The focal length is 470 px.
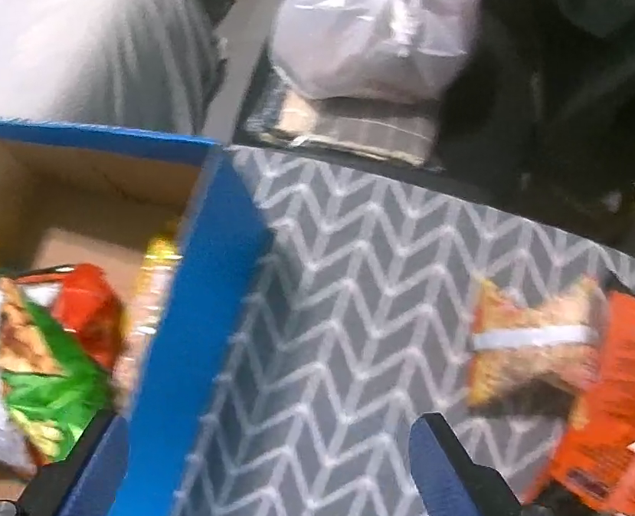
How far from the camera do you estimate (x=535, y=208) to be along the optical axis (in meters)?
0.551

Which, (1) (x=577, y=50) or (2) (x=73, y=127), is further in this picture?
(1) (x=577, y=50)

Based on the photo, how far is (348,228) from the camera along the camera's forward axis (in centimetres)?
31.1

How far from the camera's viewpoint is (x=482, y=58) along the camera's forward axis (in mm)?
608

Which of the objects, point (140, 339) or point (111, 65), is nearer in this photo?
point (140, 339)

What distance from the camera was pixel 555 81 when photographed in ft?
1.503

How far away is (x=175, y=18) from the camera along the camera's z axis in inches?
38.39

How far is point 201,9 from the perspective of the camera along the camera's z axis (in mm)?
1093

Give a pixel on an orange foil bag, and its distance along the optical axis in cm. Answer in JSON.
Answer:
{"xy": [633, 401], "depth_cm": 19.0}

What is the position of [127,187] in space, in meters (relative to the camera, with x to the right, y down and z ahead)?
(-0.132, -0.051, 0.308)

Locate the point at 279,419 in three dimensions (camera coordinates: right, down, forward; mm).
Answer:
(-22, 97, 273)

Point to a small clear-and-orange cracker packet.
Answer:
(533, 333)

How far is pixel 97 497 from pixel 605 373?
235 millimetres

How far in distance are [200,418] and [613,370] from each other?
0.243 meters

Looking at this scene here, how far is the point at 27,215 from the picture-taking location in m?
0.335

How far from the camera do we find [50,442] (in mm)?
178

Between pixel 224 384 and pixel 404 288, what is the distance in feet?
0.424

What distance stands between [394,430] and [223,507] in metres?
0.116
